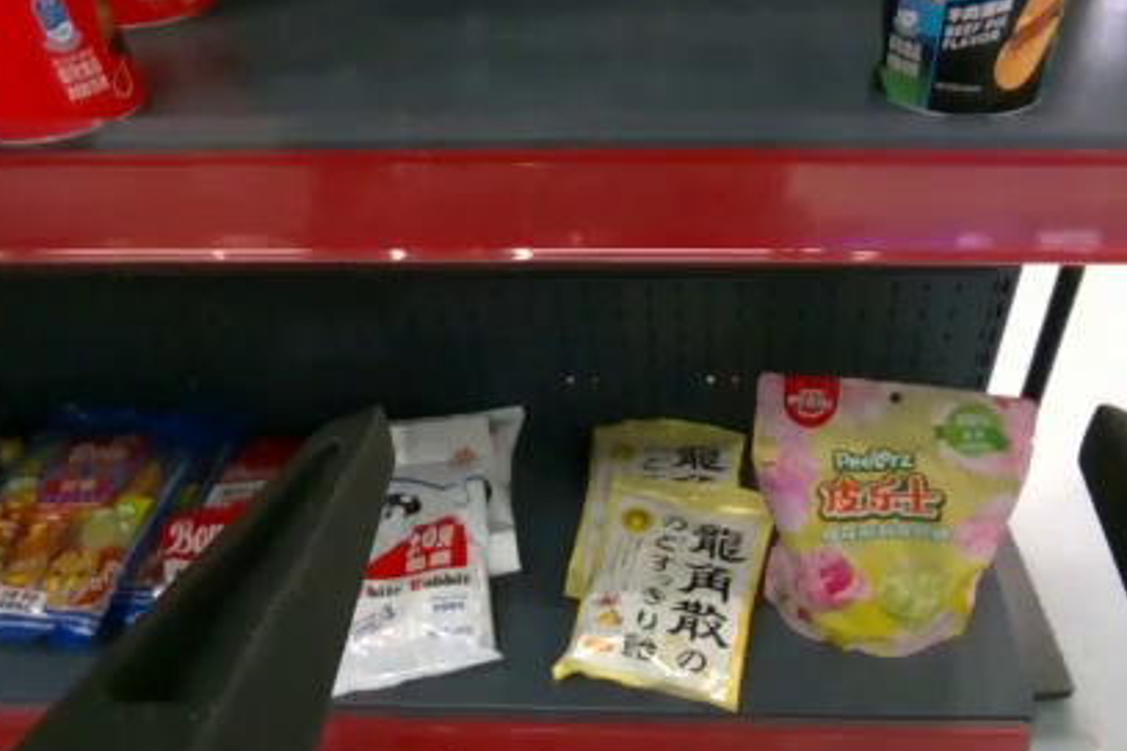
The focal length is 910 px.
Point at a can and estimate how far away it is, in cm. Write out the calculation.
Pixel: (970, 17)
Edge pixels: (885, 42), (1053, 42)
Size in the image = 1053 - 885 = 168 px
Actual size: about 5.8 cm
Depth = focal length * actual size / size in the image = 910 * 5.8 / 168 = 31.4 cm
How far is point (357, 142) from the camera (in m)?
0.327
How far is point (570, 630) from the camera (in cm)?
68.8
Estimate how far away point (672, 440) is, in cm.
81.0
